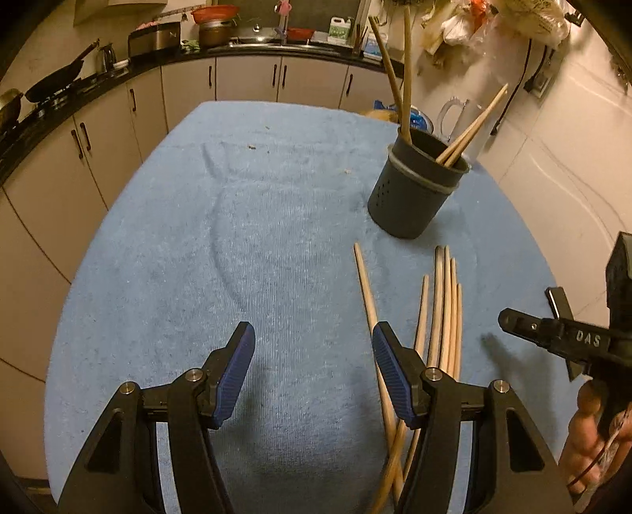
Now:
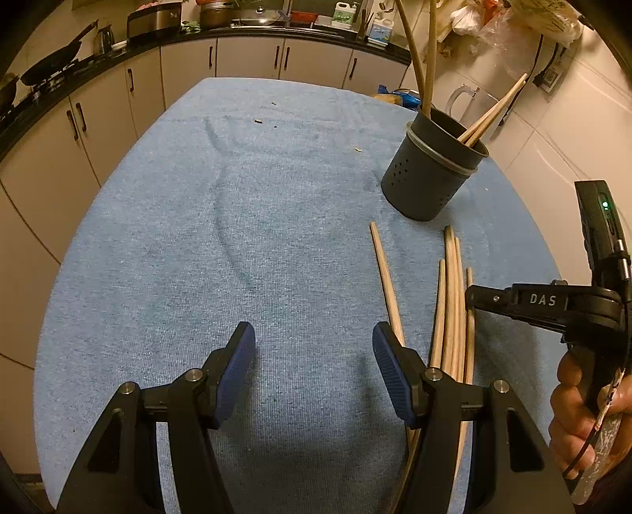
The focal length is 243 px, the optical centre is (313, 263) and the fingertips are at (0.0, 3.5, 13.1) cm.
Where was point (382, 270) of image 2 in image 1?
[364, 288]
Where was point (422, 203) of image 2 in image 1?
[405, 222]
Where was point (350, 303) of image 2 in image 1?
[333, 320]
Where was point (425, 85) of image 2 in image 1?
[403, 106]
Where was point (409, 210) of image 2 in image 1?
[393, 229]
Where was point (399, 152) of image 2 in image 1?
[382, 174]
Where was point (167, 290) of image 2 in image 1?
[168, 307]
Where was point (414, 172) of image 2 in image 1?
[395, 193]
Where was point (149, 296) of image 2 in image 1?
[152, 313]
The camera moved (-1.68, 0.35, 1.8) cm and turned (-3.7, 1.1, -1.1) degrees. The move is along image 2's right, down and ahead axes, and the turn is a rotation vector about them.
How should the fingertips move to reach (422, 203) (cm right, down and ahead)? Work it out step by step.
In image 1: (405, 222)
Lens distortion: too large to triangulate
Estimated depth ≈ 22.3 cm
Right of the camera ≈ 11.0 cm
Down from the camera ≈ -6.0 cm
From the fingertips = (right, down, depth) − fingertips = (11.0, -6.0, 22.3) − (0.0, 3.5, 13.1) = (11.0, -9.5, 9.2) cm
Between the fingers? no
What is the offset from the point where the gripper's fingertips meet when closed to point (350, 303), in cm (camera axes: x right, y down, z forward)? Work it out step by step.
In image 1: (333, 320)
Lens distortion: small
Corrected for the turn = (333, 320) rotated by (3.7, -1.1, 1.1) degrees = (327, 304)
Disparity in x = 327 − 350 = -23 px
Pixels from centre = 327 − 313 = 14 px
Depth = (focal length × move right − pixels from centre × move ahead) / disparity = (243 × (-1.68) − 14 × 1.8) / (-23) = (-408.24 − 25.2) / (-23) = -433.44 / (-23) = 18.8 cm
Right of the camera = (x − centre x) × depth / focal length = (350 − 313) × 18.8 / 243 = 2.9 cm
Down from the camera = (y − centre y) × depth / focal length = (303 − 263) × 18.8 / 243 = 3.1 cm
From the fingertips = (right, down, depth) − fingertips = (2.9, 3.1, 18.8) − (0.0, 3.5, 13.1) = (2.9, -0.4, 5.7) cm
Between the fingers? no
